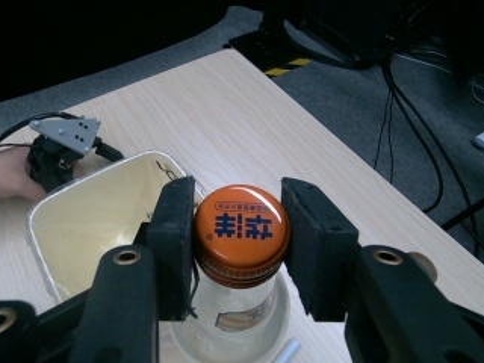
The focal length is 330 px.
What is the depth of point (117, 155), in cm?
51.2
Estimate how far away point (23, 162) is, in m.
0.42
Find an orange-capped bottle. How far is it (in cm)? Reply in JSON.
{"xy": [229, 260], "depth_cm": 8.2}
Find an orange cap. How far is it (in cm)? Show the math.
Position in the image: (242, 227)
Opposite edges: (242, 185), (242, 288)
Size in pixels = 288 − 185 = 103 px
Physical size ≈ 2.8 cm
Distance = focal length × physical size / size in pixels = 330 × 2.8 / 103 = 9.0 cm
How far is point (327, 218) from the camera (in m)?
0.08
